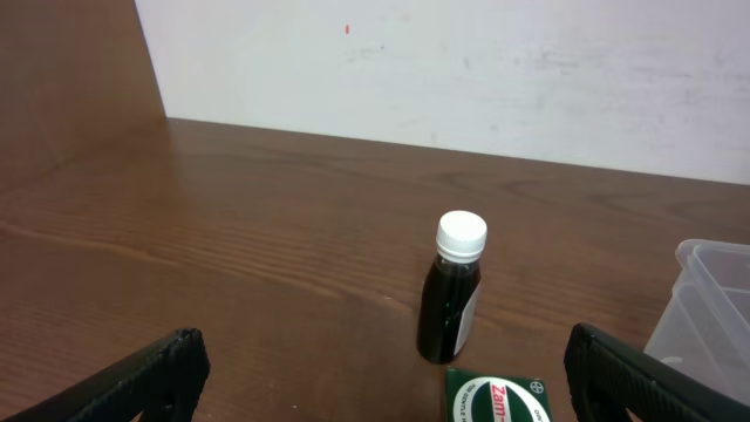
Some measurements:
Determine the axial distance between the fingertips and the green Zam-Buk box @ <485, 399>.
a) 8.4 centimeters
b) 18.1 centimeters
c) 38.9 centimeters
a

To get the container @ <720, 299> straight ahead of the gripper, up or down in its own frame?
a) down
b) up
a

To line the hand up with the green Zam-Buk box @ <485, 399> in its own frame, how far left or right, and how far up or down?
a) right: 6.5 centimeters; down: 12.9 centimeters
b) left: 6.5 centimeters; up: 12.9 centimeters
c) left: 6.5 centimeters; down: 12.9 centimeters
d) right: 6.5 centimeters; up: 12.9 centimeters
a

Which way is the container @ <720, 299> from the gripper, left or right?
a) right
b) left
a

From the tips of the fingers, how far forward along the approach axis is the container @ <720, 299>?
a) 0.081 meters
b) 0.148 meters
a

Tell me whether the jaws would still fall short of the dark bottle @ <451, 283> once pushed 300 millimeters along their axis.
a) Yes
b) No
b

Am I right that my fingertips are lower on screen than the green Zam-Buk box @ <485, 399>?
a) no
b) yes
a

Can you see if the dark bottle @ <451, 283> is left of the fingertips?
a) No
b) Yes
a

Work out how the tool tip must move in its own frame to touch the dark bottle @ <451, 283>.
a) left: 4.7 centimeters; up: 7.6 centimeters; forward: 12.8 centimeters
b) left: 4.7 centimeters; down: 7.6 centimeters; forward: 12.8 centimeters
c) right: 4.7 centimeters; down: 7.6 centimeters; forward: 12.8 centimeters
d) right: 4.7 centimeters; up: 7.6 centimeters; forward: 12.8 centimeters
c

